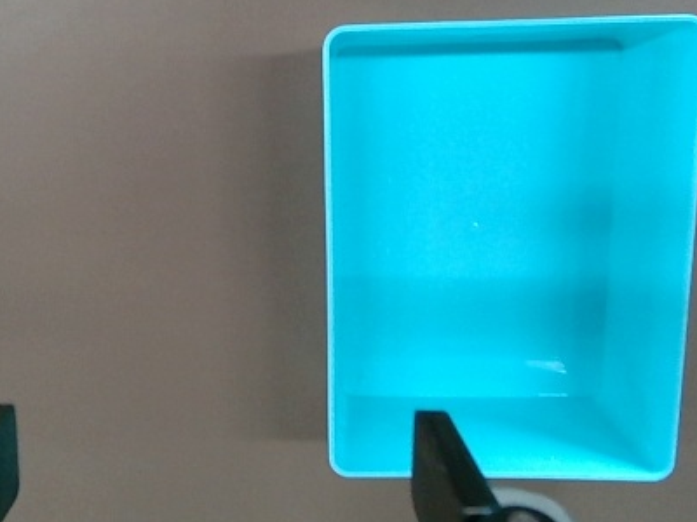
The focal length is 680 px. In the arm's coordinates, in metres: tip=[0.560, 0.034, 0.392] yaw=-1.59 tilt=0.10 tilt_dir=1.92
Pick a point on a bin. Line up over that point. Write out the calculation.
Bin: at (680, 244)
Going straight down, the gripper lands at: (291, 176)
Gap right in the image: about 0.272 m
Gap up in the image: about -0.037 m
Image right, in the arm's axes = (cos(yaw), sin(yaw)) = (cos(-1.59), sin(-1.59)) = (-0.019, -1.000)
Image up, in the arm's axes = (-sin(yaw), cos(yaw)) = (1.000, -0.019)
Move = gap right * image right + gap up * image up = 0.272 * (-0.019, -1.000) + (-0.037) * (1.000, -0.019) = (-0.042, -0.271) m
Target = tip + move = (0.560, 0.034) + (-0.042, -0.271) = (0.518, -0.237) m
Distance to move = sqrt((-0.042)^2 + (-0.271)^2) = 0.274 m
Lined up already (within 0.02 m)? 0.274 >= 0.02, so no
